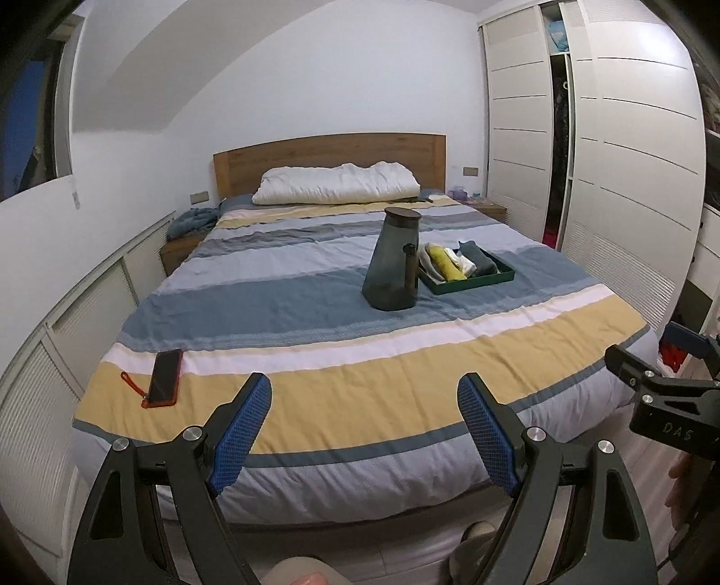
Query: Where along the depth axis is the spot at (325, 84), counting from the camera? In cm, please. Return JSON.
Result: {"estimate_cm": 132.8}
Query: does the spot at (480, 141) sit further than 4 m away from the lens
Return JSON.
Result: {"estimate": false}
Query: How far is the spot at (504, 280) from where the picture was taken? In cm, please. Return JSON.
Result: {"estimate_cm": 73.5}
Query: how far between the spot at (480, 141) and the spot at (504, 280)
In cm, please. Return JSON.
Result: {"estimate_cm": 167.4}
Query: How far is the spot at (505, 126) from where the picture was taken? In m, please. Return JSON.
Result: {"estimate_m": 1.502}
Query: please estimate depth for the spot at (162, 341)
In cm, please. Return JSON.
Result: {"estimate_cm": 55.6}
